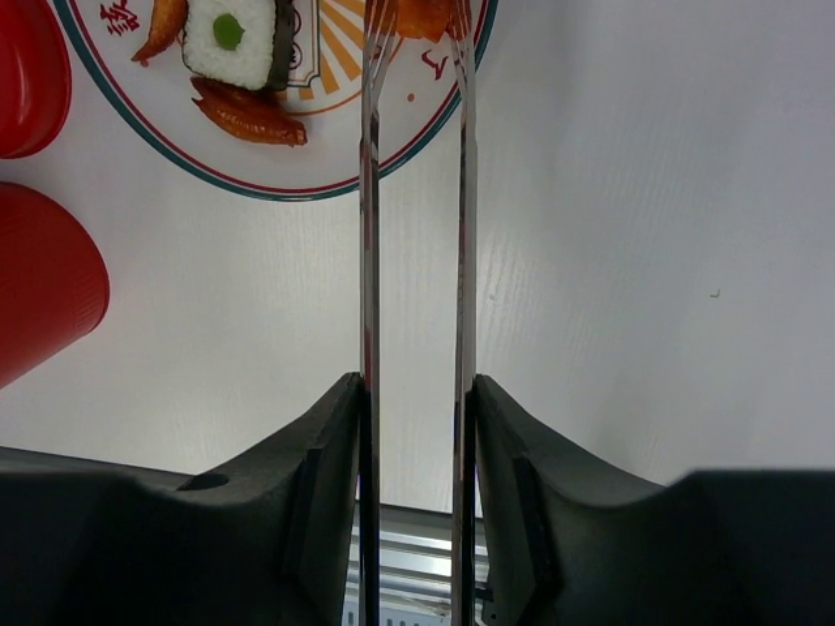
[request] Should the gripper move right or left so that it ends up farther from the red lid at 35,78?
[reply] right
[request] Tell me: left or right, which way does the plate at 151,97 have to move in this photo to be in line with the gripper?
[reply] right
